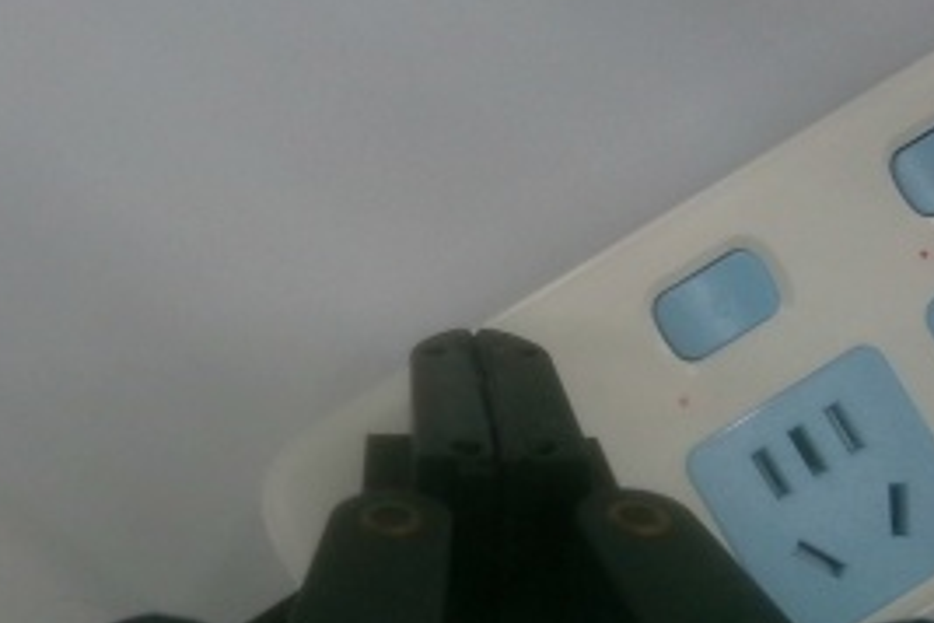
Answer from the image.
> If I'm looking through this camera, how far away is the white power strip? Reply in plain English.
Judging by eye, the white power strip is 0.112 m from the camera.
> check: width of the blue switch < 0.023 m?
Yes.
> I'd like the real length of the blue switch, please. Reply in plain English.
At full length, the blue switch measures close to 0.020 m.
